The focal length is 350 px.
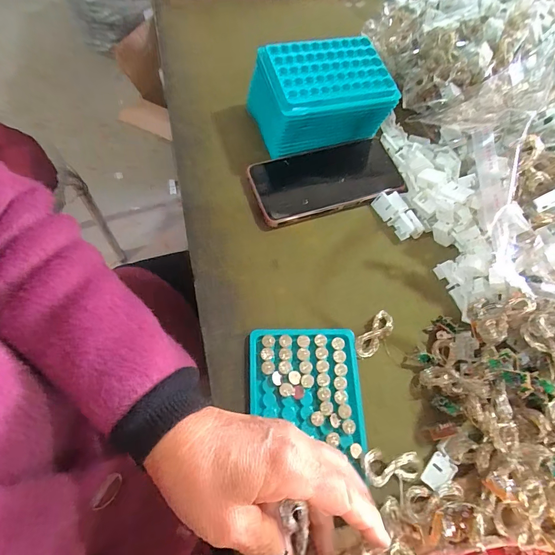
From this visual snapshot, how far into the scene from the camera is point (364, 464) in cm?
28.1

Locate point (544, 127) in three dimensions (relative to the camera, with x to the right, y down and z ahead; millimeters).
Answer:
(253, -143, 334)

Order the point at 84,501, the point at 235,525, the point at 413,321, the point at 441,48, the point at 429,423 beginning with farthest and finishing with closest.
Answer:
the point at 441,48 → the point at 413,321 → the point at 429,423 → the point at 84,501 → the point at 235,525

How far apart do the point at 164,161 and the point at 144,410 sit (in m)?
1.07

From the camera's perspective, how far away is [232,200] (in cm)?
37.8

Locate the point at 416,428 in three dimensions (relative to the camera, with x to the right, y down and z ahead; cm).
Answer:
(12.1, 13.2, 30.7)

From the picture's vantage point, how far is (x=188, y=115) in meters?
0.42

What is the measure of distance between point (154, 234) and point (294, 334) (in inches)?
38.01

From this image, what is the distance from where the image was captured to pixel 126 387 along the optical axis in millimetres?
210

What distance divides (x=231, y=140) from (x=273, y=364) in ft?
0.84

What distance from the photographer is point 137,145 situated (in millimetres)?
1114

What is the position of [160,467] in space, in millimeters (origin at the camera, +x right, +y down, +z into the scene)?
(-67, 108, 201)

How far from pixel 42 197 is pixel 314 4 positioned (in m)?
0.51

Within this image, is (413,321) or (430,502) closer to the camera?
(430,502)

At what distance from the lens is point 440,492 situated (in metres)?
0.28

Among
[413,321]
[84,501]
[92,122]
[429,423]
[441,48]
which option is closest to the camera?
[84,501]

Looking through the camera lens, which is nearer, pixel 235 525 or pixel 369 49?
pixel 235 525

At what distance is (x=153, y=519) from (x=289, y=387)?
194mm

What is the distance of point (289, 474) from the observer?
19.9 cm

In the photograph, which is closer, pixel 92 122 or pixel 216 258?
pixel 216 258

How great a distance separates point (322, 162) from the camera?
427 millimetres

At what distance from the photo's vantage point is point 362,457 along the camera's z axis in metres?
0.28

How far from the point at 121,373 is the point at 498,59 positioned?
1.630 ft
